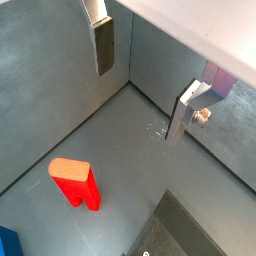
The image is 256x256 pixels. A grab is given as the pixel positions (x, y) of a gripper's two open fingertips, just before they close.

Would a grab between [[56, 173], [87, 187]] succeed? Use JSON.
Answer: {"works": false, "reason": "finger_hits_object"}

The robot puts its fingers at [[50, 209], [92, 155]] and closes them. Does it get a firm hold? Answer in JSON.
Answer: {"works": true}

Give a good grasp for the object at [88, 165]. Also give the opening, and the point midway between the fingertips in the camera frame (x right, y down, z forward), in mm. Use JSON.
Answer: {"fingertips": [[48, 172], [103, 187]], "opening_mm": 83, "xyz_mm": [-70, 54, 221]}

